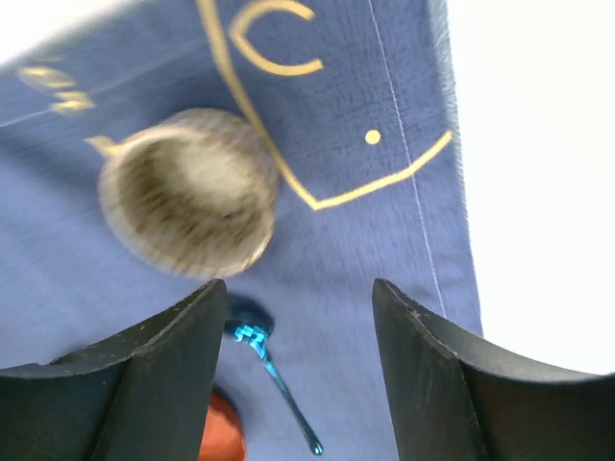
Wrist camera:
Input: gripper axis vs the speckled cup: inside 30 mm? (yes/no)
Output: no
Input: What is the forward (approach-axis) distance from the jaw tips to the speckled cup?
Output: approximately 59 mm
